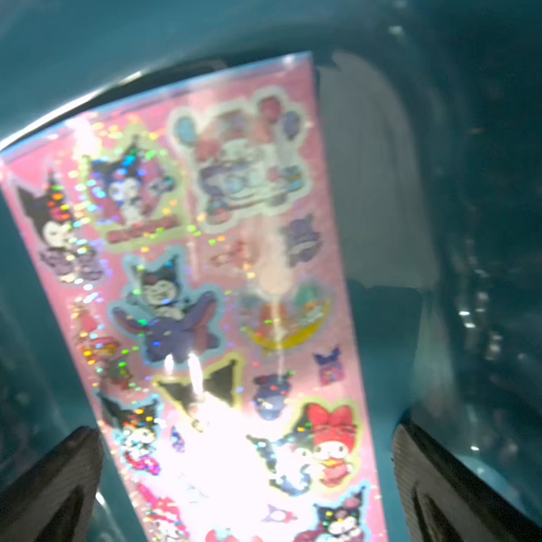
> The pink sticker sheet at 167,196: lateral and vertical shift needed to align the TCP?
Left: 1.9 cm, up: 6.9 cm.
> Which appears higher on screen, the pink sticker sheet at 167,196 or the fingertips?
The pink sticker sheet at 167,196.
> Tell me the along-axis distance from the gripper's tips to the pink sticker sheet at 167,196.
About 1.4 cm.
